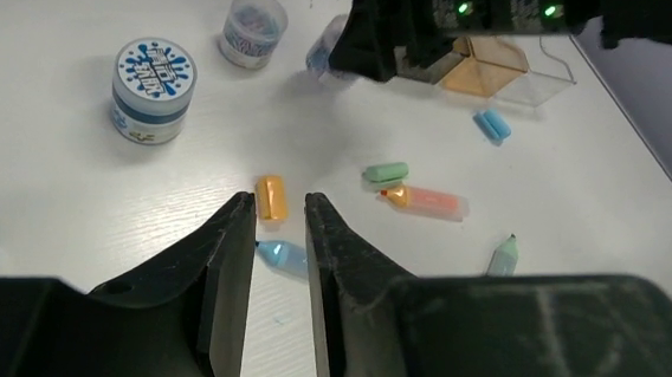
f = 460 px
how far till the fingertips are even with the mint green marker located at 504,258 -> about 131 mm
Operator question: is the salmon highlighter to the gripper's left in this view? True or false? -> false
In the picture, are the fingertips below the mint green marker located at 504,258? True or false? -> false
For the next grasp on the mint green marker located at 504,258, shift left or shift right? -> right
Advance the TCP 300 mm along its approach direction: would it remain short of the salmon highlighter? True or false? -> false
